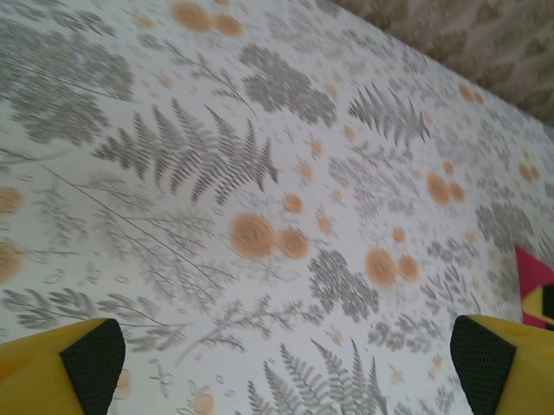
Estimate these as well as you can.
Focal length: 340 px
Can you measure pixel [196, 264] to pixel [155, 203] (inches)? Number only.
2.3

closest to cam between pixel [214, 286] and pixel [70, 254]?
pixel [70, 254]

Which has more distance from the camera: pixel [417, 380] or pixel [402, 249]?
pixel [402, 249]

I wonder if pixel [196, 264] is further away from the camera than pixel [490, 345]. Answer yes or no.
Yes.

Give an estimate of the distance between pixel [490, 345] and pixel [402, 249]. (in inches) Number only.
12.3

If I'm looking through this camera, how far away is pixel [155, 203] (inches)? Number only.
10.3

